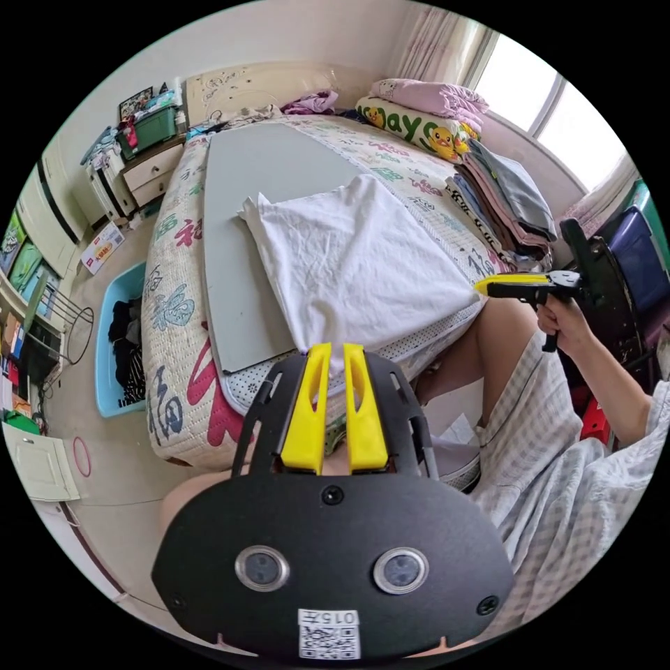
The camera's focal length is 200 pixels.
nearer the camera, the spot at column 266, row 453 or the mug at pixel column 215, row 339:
not visible
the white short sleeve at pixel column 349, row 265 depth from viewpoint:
10 inches
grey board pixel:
column 244, row 231
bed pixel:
column 174, row 307
